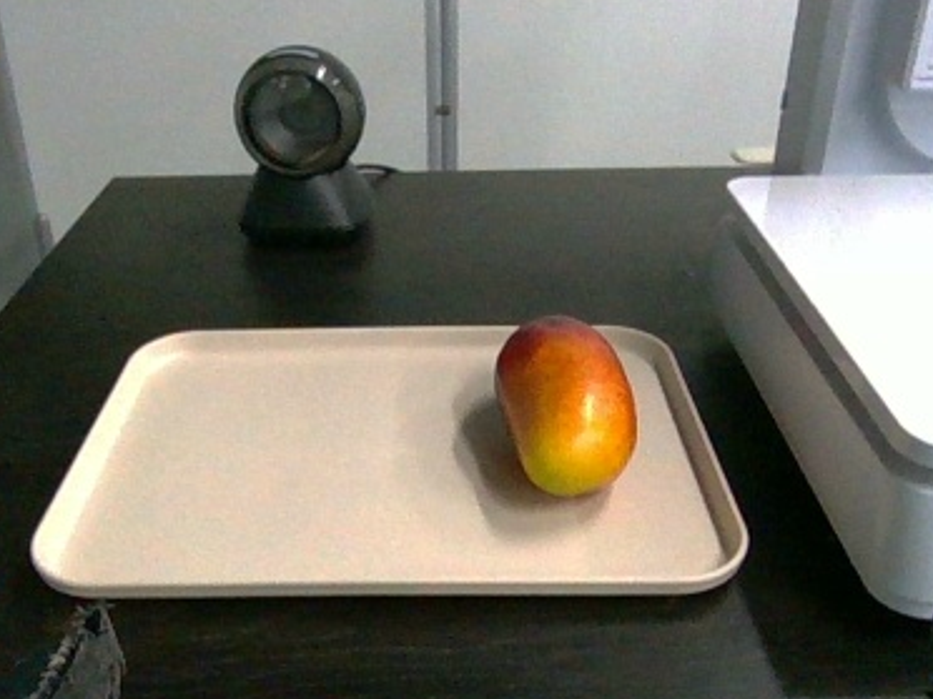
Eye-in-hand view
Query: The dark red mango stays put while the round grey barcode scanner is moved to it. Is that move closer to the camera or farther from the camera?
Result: closer
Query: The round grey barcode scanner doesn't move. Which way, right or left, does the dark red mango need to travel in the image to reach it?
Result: left
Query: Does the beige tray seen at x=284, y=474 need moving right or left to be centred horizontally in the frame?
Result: right
